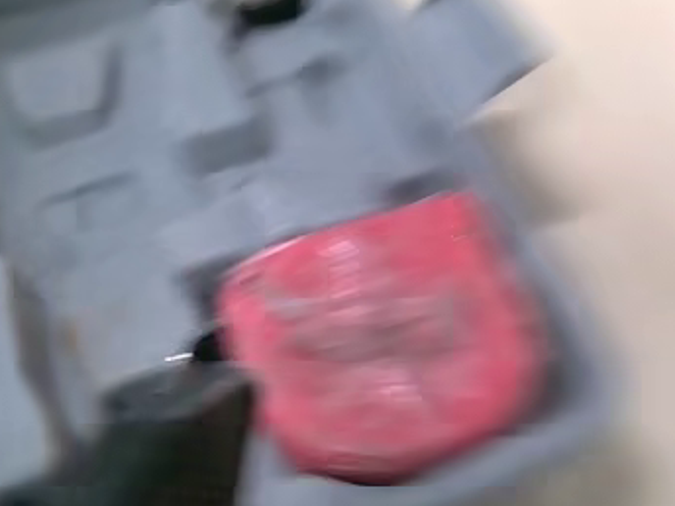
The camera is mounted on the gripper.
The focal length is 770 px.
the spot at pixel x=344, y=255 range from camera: 16 cm.
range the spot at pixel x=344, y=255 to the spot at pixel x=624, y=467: 7 cm.
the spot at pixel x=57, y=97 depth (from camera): 21 cm.
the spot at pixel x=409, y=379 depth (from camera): 14 cm.
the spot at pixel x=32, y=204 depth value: 19 cm.
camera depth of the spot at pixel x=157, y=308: 17 cm.
